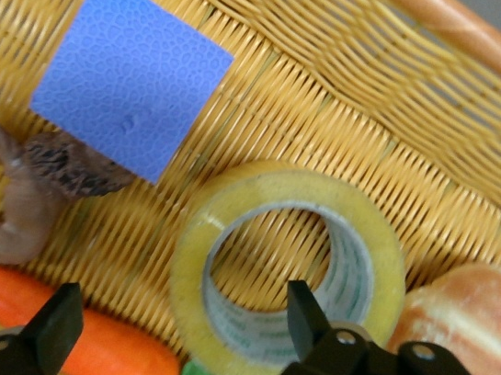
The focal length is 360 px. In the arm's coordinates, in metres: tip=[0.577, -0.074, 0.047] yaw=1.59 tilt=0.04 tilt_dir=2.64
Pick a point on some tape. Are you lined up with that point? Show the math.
Tape: pixel (188, 277)
Going straight down, the gripper lands at: (185, 287)
Gap right in the image ≈ 0.002 m
Gap up in the image ≈ 0.005 m
Image right, in the arm's axes = (cos(yaw), sin(yaw)) = (cos(1.59), sin(1.59)) = (-0.019, 1.000)
Image up, in the arm's axes = (-sin(yaw), cos(yaw)) = (-1.000, -0.019)
Move = gap right * image right + gap up * image up = 0.002 * (-0.019, 1.000) + 0.005 * (-1.000, -0.019) = (-0.005, 0.002) m
Goal = tip + move = (0.577, -0.074) + (-0.005, 0.002) = (0.572, -0.072) m
Distance to move = sqrt((-0.005)^2 + 0.002^2) = 0.005 m
Lined up (within 0.02 m)? 0.005 < 0.02, so yes
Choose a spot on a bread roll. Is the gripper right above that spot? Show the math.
Bread roll: pixel (454, 312)
Going straight down, the gripper lands at: (185, 287)
Gap right in the image ≈ 0.137 m
Gap up in the image ≈ -0.023 m
Image right, in the arm's axes = (cos(yaw), sin(yaw)) = (cos(1.59), sin(1.59)) = (-0.019, 1.000)
Image up, in the arm's axes = (-sin(yaw), cos(yaw)) = (-1.000, -0.019)
Move = gap right * image right + gap up * image up = 0.137 * (-0.019, 1.000) + (-0.023) * (-1.000, -0.019) = (0.020, 0.137) m
Goal = tip + move = (0.577, -0.074) + (0.020, 0.137) = (0.597, 0.063) m
Distance to move = sqrt(0.020^2 + 0.137^2) = 0.138 m
Lined up (within 0.02 m)? 0.138 >= 0.02, so no
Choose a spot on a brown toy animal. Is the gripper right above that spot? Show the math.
Brown toy animal: pixel (23, 202)
Going straight down, the gripper lands at: (185, 287)
Gap right in the image ≈ -0.080 m
Gap up in the image ≈ 0.038 m
Image right, in the arm's axes = (cos(yaw), sin(yaw)) = (cos(1.59), sin(1.59)) = (-0.019, 1.000)
Image up, in the arm's axes = (-sin(yaw), cos(yaw)) = (-1.000, -0.019)
Move = gap right * image right + gap up * image up = -0.080 * (-0.019, 1.000) + 0.038 * (-1.000, -0.019) = (-0.036, -0.081) m
Goal = tip + move = (0.577, -0.074) + (-0.036, -0.081) = (0.541, -0.155) m
Distance to move = sqrt((-0.036)^2 + (-0.081)^2) = 0.089 m
Lined up (within 0.02 m)? 0.089 >= 0.02, so no
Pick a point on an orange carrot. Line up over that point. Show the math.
Orange carrot: pixel (117, 348)
Going straight down, the gripper lands at: (185, 287)
Gap right in the image ≈ -0.038 m
Gap up in the image ≈ -0.043 m
Image right, in the arm's axes = (cos(yaw), sin(yaw)) = (cos(1.59), sin(1.59)) = (-0.019, 1.000)
Image up, in the arm's axes = (-sin(yaw), cos(yaw)) = (-1.000, -0.019)
Move = gap right * image right + gap up * image up = -0.038 * (-0.019, 1.000) + (-0.043) * (-1.000, -0.019) = (0.044, -0.037) m
Goal = tip + move = (0.577, -0.074) + (0.044, -0.037) = (0.621, -0.111) m
Distance to move = sqrt(0.044^2 + (-0.037)^2) = 0.057 m
Lined up before the move (within 0.02 m)? 0.057 >= 0.02, so no
